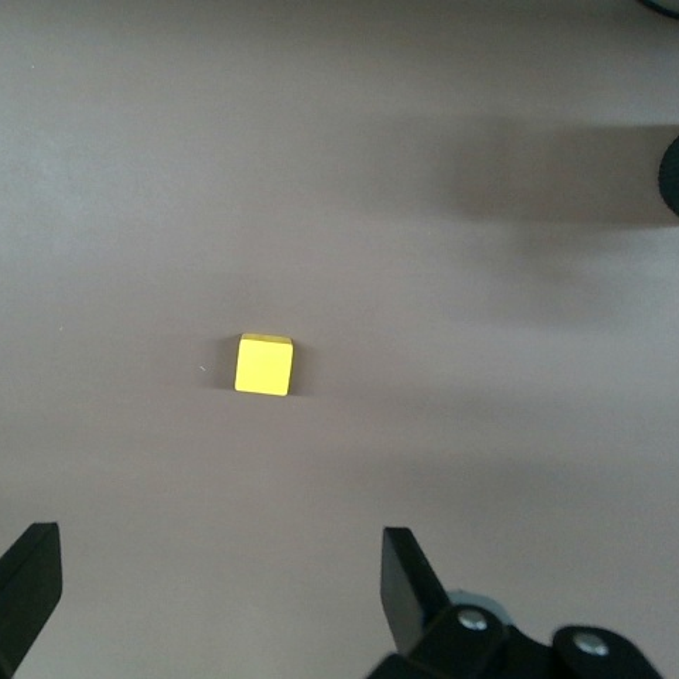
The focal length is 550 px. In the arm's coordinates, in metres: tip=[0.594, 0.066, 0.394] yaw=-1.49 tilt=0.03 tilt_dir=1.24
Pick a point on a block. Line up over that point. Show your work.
Block: at (265, 365)
Going straight down, the gripper lands at: (256, 366)
Error right in the picture ≈ 0.008 m
Error up in the picture ≈ 0.000 m
Picture right, in the arm's axes = (cos(yaw), sin(yaw)) = (cos(-1.49), sin(-1.49)) = (0.081, -0.997)
Picture up, in the arm's axes = (-sin(yaw), cos(yaw)) = (0.997, 0.081)
Move = error right × picture right + error up × picture up = 0.008 × (0.081, -0.997) + 0.000 × (0.997, 0.081) = (0.001, -0.008) m
New position = tip + move = (0.594, 0.066) + (0.001, -0.008) = (0.595, 0.058) m
Length of the move = √(0.001² + (-0.008)²) = 0.008 m
Lined up before moving (within 0.02 m)? 0.008 < 0.02, so yes
